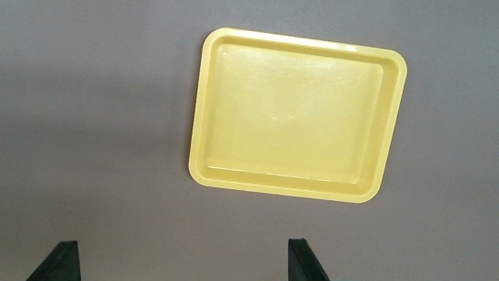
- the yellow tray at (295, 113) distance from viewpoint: 60.8 centimeters
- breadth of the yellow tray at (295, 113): 33.1 centimeters
